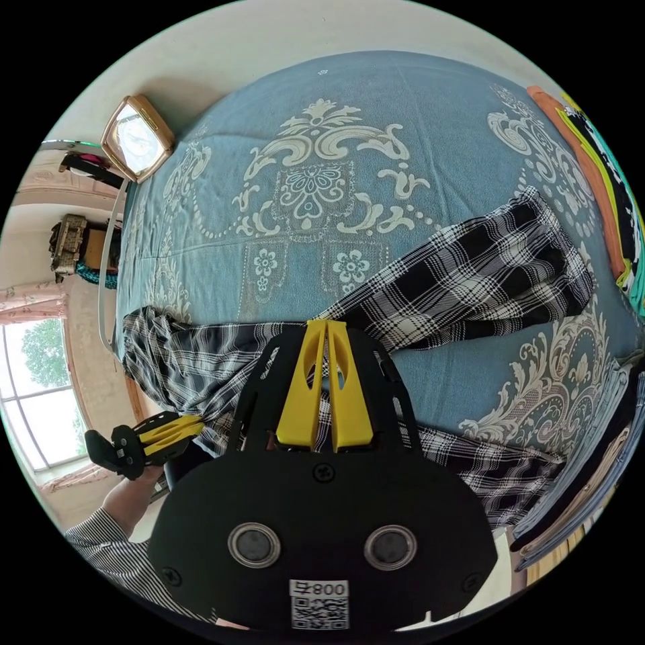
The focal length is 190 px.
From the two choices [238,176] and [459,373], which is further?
[238,176]

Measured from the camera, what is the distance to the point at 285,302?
27.4cm

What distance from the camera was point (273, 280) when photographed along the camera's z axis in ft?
0.91

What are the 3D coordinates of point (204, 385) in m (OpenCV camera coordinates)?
(-0.262, 0.124, 0.352)

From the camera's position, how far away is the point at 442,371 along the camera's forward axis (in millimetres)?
204

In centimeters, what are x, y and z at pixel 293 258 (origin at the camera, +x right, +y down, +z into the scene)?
(-4.5, -10.4, 26.3)

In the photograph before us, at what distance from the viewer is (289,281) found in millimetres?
268

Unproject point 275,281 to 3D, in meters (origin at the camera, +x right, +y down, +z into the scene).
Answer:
(-0.075, -0.072, 0.277)

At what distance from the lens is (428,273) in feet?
0.62

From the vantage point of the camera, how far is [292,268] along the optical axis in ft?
0.87

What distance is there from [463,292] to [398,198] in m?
0.15

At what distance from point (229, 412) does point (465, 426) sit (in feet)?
1.31

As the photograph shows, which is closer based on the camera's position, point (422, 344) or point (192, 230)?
point (422, 344)

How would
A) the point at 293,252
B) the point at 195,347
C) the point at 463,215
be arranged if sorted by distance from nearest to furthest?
the point at 463,215 → the point at 293,252 → the point at 195,347

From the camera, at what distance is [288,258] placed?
26.6 cm

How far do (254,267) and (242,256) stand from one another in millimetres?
38

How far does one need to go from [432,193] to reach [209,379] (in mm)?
498

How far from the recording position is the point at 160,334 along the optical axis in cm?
40.2

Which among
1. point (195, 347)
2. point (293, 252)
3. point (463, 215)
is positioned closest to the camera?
point (463, 215)

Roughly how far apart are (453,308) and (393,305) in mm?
71

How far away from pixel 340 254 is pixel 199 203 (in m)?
0.40

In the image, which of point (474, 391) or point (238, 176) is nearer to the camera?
point (474, 391)

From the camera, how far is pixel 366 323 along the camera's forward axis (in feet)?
0.73
